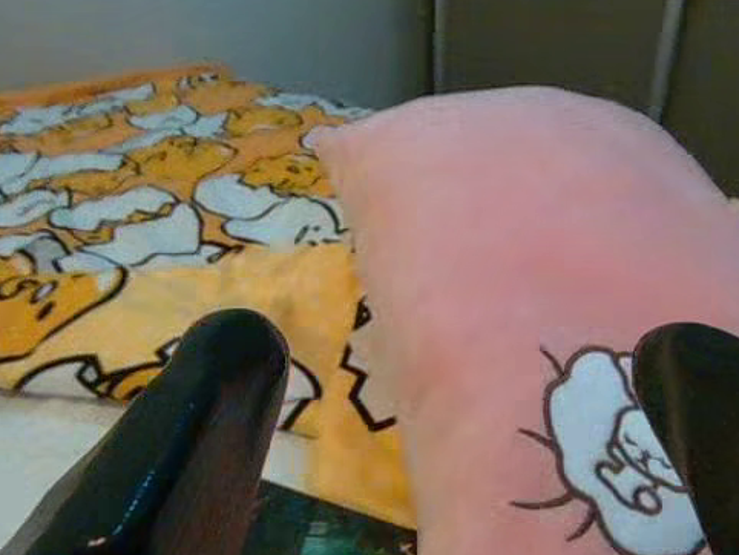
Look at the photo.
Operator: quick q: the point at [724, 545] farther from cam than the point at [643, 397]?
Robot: No
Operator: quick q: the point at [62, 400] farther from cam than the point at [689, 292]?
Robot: Yes
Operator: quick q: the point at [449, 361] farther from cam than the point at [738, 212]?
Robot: No
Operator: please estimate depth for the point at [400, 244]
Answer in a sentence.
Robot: I'd estimate 0.328 m.
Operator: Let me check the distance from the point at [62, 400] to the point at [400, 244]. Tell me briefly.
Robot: Somewhere around 0.267 m.
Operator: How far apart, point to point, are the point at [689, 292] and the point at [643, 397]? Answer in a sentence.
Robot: The distance is about 0.194 m.
